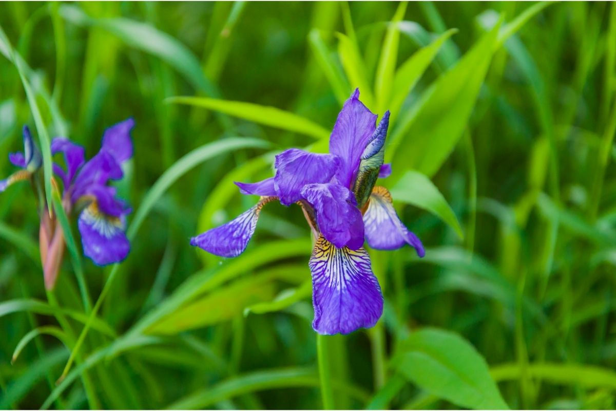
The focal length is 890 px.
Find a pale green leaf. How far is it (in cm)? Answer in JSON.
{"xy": [425, 198], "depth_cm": 28.2}
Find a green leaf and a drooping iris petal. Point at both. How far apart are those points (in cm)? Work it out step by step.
Green leaf: at (257, 114), depth ≈ 32.0 cm
Drooping iris petal: at (344, 290), depth ≈ 25.2 cm
Gap in the image plane ≈ 6.3 cm
Depth gap = 32.0 - 25.2 = 6.8 cm
Total distance = √(gap in the image plane² + depth gap²) = √(6.3² + 6.8²) = 9.3 cm
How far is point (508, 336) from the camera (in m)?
0.405
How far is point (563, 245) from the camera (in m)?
0.395
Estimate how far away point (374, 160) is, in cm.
26.0
